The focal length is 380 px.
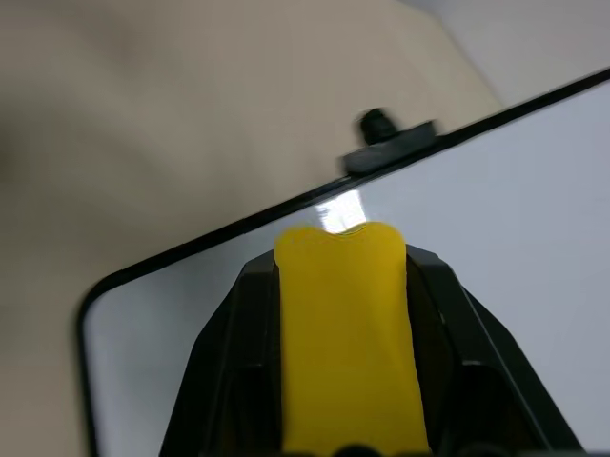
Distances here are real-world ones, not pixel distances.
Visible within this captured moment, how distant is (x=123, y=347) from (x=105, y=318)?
0.01 meters

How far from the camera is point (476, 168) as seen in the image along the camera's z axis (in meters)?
0.11

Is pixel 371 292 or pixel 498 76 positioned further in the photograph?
pixel 498 76

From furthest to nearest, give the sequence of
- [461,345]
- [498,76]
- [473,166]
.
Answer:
[498,76] → [473,166] → [461,345]

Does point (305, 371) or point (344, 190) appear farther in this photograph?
point (344, 190)

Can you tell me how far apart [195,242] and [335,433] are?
69mm

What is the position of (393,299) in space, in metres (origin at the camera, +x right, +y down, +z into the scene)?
(0.019, 0.015, 0.078)

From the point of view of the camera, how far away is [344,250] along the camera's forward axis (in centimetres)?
8.1

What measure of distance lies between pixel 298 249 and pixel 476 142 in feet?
0.24

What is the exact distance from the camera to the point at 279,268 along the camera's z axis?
8.1cm

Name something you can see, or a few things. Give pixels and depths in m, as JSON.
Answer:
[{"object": "eraser", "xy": [345, 323], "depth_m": 0.076}]

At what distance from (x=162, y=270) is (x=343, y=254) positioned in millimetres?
59

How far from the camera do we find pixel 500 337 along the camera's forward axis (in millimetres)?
65

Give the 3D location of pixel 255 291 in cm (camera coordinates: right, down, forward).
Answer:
(-0.9, 1.3, 7.5)

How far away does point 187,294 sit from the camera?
10.8cm

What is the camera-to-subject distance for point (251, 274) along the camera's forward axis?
0.08 metres

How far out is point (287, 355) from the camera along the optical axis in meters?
0.07

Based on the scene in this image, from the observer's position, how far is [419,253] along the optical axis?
8.7 centimetres
